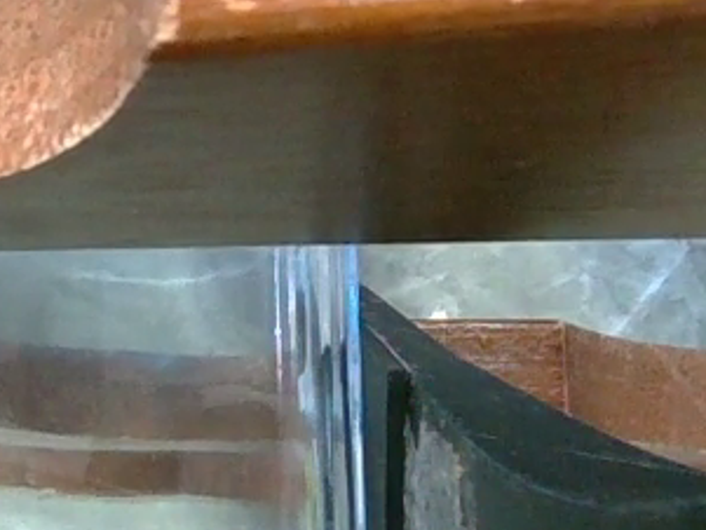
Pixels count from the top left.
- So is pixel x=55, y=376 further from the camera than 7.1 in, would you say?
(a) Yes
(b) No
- b
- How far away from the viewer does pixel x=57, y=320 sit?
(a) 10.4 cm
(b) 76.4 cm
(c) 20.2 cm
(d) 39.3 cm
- a
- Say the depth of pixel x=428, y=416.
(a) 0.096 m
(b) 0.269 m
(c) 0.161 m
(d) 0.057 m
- a
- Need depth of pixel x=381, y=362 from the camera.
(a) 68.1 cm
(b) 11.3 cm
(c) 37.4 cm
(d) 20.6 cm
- b
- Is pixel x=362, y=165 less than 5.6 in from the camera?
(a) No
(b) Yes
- b
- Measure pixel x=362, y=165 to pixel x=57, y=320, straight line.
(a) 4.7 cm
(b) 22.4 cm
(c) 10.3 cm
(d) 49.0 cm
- a
